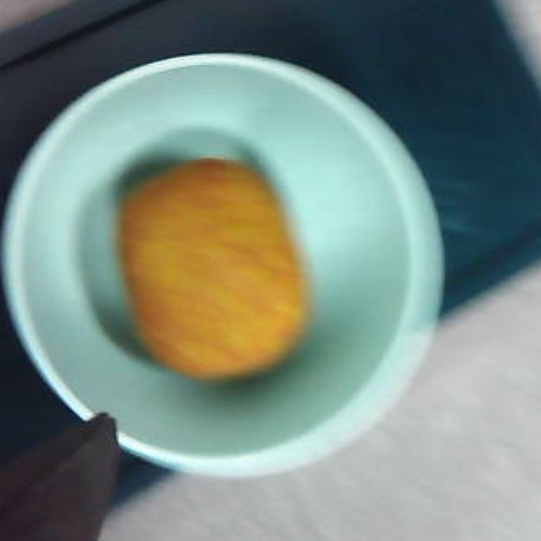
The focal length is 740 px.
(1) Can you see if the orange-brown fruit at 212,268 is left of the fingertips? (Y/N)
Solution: Y
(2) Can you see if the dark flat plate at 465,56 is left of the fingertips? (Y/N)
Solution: N
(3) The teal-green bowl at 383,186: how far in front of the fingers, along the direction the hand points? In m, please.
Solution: About 0.120 m along the axis.
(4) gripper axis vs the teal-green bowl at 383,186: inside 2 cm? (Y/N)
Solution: Y
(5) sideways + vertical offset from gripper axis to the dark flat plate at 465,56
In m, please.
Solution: Move the gripper 0.033 m to the right and 0.041 m up.
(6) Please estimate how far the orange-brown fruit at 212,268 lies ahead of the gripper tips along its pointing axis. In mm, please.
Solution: About 105 mm along the axis.
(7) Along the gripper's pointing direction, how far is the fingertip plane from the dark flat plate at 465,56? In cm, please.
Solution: 19.2 cm in the pointing direction.
